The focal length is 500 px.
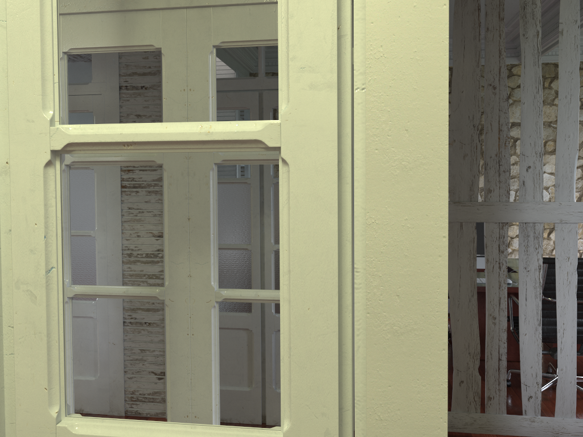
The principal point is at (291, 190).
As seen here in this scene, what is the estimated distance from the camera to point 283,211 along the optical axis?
696 millimetres

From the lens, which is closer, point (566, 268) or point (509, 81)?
point (566, 268)

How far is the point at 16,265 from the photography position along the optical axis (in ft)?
2.44

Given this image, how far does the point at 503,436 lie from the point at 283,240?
2971 millimetres

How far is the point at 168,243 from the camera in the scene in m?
1.61

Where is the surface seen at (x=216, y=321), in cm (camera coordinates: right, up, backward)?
(-24, -42, -161)

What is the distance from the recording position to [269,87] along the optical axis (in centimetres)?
307

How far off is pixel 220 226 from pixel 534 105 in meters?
1.99

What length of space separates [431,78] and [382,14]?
0.10 m

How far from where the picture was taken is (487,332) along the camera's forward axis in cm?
297

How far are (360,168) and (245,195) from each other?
249 cm

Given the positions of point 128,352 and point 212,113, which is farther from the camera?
point 128,352

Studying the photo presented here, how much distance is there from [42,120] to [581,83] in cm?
604

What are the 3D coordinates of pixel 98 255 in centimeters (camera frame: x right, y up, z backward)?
(-125, -42, -326)

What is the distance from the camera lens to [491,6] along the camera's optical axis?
2.90m

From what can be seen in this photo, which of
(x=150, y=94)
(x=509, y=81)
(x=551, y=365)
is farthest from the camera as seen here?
(x=509, y=81)

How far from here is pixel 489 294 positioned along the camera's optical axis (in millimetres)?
2953

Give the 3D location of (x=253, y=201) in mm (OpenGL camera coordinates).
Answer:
(-237, -70, -3109)

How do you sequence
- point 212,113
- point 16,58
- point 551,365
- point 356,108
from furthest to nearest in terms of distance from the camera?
point 551,365, point 212,113, point 16,58, point 356,108

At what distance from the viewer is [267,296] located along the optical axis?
1.57 metres

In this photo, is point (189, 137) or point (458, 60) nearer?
point (189, 137)

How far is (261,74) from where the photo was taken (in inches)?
121

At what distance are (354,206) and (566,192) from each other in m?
2.66
